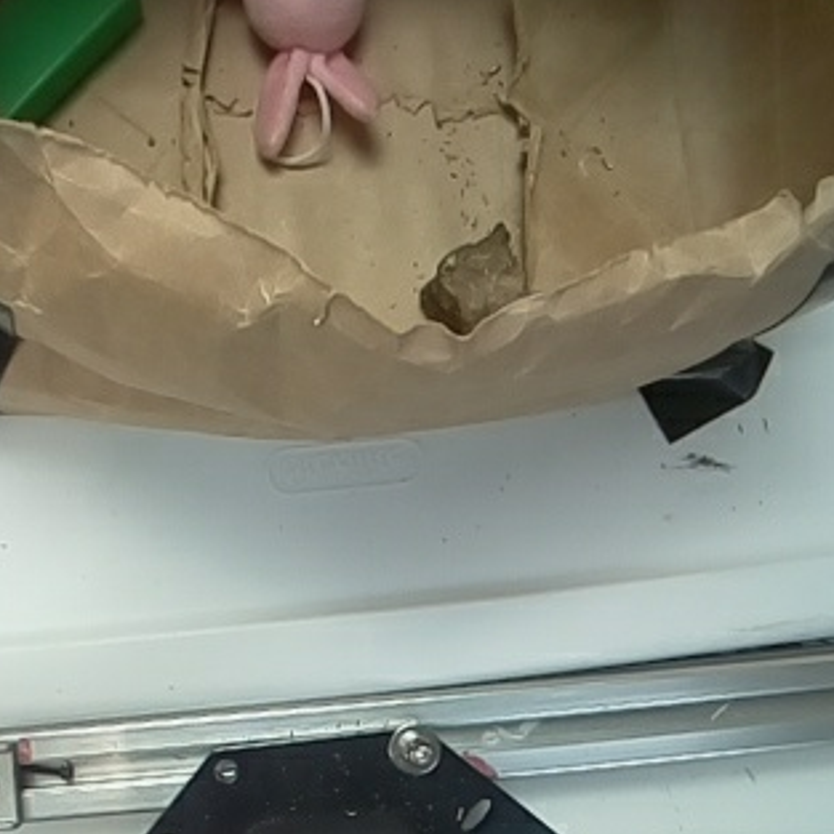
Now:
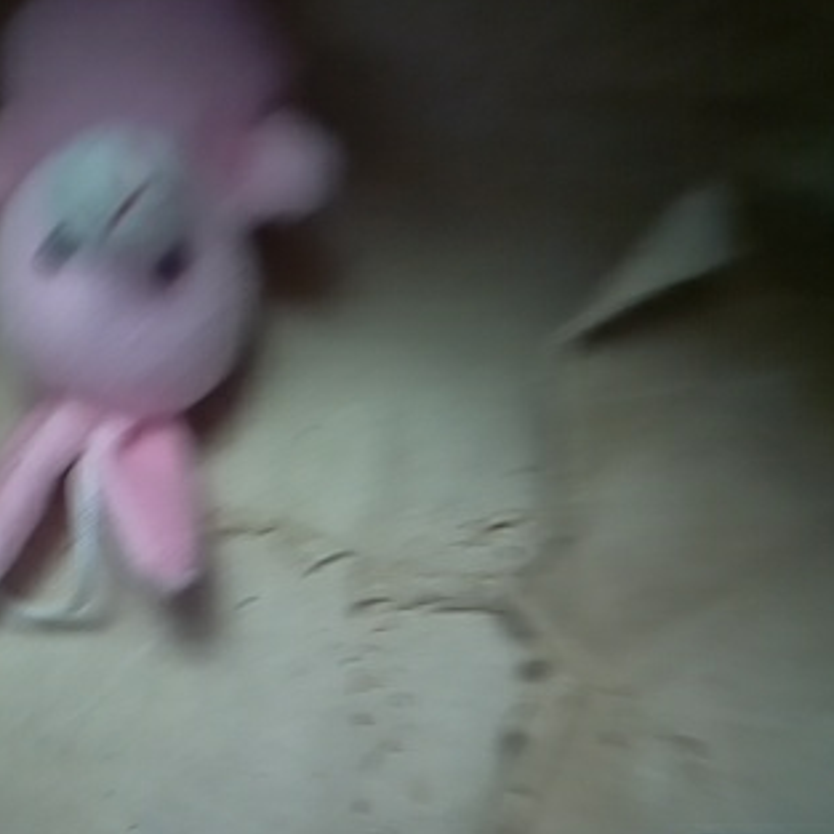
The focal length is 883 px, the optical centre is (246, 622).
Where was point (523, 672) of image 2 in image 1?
[520, 135]
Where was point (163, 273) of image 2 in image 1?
out of view
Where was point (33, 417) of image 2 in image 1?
[277, 62]
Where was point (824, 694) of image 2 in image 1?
[650, 114]
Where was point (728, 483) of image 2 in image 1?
[591, 27]
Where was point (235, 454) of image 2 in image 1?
[365, 66]
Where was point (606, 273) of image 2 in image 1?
out of view
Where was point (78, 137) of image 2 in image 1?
out of view
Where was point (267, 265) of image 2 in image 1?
out of view
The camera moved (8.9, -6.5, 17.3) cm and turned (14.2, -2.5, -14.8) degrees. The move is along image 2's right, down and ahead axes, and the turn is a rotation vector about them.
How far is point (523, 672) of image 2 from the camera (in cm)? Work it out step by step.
Same point in image 1: (520, 135)
Lens distortion: too large to triangulate
Estimated depth ≈ 12.9 cm
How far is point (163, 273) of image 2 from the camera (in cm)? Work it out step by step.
Same point in image 1: out of view, so can't triangulate
Estimated depth ≈ 11.4 cm
